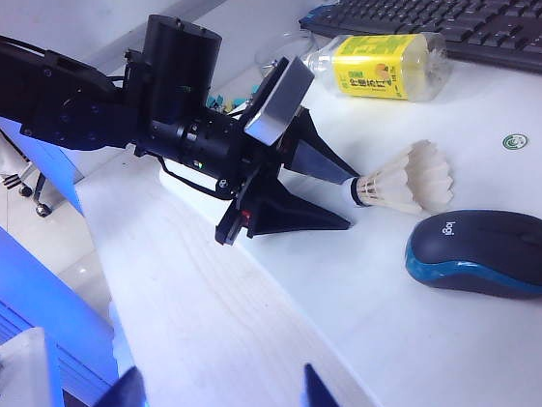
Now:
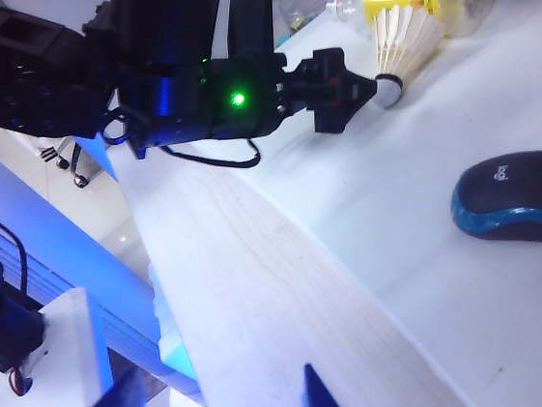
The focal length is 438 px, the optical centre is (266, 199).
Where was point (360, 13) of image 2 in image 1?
[330, 72]
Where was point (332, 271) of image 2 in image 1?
[296, 319]
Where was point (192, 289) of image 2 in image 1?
[156, 333]
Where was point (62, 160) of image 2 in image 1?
[25, 188]
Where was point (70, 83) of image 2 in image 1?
moved
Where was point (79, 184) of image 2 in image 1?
[41, 213]
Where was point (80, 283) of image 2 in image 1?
[38, 321]
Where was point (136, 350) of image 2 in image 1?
[91, 392]
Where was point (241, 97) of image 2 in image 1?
moved
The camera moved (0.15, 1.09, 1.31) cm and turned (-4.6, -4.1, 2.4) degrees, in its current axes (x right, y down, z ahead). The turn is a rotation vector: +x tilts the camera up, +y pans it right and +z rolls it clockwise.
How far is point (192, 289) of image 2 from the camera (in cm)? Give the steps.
Match in image 1: (156, 333)
Lens distortion: small
With the camera's turn undone = (156, 333) rotated by (4.6, 4.1, -2.4) degrees = (195, 297)
Shift in y = 297 - 289 = 8 px, too small to triangulate
Depth by eye ~ 46.2 cm
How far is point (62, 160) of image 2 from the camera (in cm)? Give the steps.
Match in image 1: (25, 188)
Lens distortion: small
With the camera's turn undone = (25, 188) rotated by (4.6, 4.1, -2.4) degrees = (62, 163)
Shift in y = 163 - 160 = 3 px, too small to triangulate
Depth by eye ~ 280.2 cm
